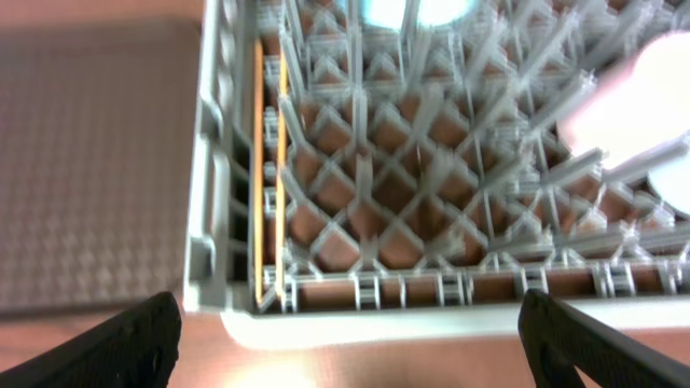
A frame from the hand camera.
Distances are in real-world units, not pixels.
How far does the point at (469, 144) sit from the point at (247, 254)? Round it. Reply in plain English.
Around 22cm.
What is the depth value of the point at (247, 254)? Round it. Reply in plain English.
Roughly 30cm.
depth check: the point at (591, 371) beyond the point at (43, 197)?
Nope.
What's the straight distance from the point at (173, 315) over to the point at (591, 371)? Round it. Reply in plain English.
They're about 10cm apart.
